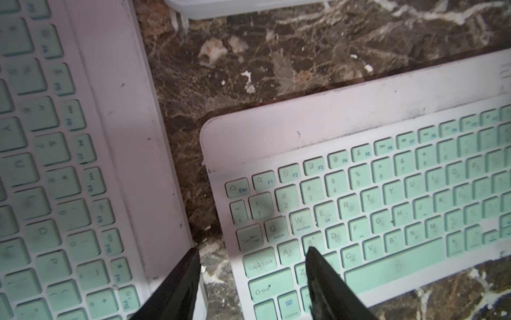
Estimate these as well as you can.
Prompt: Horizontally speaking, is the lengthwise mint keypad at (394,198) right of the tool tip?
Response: Yes

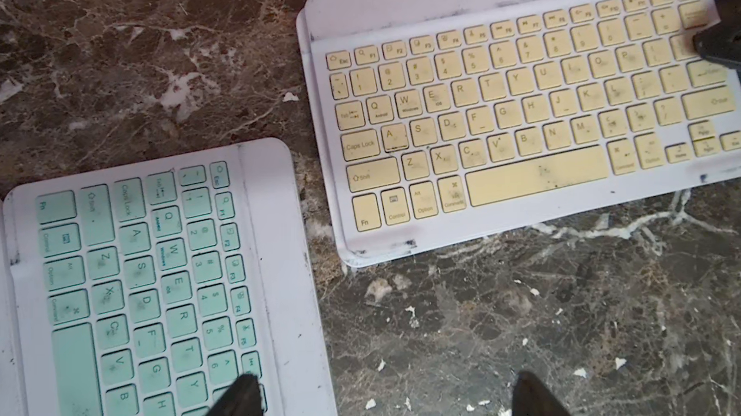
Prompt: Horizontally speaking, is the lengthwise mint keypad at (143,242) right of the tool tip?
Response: No

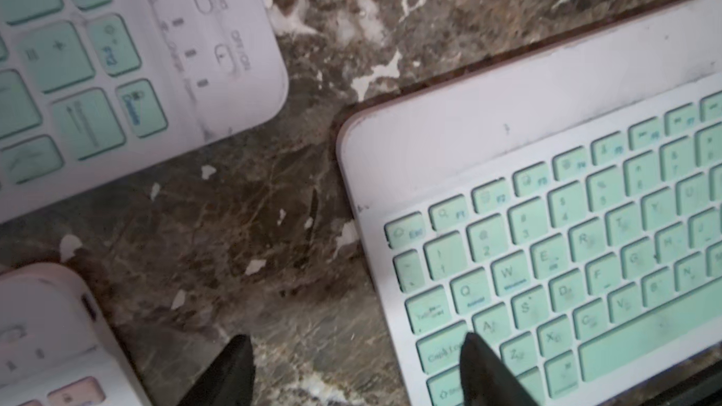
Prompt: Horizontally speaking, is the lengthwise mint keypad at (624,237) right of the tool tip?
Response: Yes

